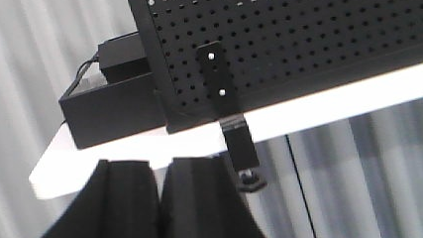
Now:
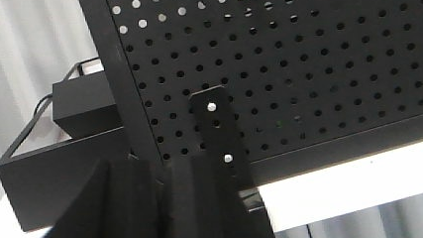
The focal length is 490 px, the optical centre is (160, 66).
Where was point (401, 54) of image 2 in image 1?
[341, 19]
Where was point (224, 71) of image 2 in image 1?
[220, 32]
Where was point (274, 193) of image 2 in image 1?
[256, 117]
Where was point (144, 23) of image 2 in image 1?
out of view
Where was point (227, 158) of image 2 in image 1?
[221, 92]
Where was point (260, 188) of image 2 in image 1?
[245, 114]
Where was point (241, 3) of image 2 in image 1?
out of view
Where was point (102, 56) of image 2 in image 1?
[137, 21]
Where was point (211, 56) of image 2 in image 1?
[211, 20]
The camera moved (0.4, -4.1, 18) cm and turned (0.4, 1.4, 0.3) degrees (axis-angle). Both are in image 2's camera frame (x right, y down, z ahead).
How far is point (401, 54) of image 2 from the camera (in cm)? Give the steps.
Same point in image 1: (341, 19)
Lens distortion: small
Corrected for the turn = (341, 19) rotated by (-0.4, -1.4, -0.3) degrees = (327, 22)
Parallax in x = 327 - 401 = -74 px
Pixels from centre = 327 - 160 = 167 px
Depth = (focal length * move right - pixels from centre * move ahead) / parallax = (490 * 0.4 - 167 * 18) / (-74) = (196 - 3006) / (-74) = -2810 / (-74) = 38.0 cm
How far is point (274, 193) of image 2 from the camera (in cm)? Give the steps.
Same point in image 1: (256, 117)
Lens distortion: small
Corrected for the turn = (256, 117) rotated by (-0.4, -1.4, -0.3) degrees = (244, 120)
Parallax in y = 120 - 193 = -73 px
Pixels from centre = 120 - 66 = 54 px
Depth = (focal length * move down - pixels from centre * move ahead) / parallax = (490 * (-4.1) - 54 * 18) / (-73) = (-2009 - 972) / (-73) = -2981 / (-73) = 40.8 cm
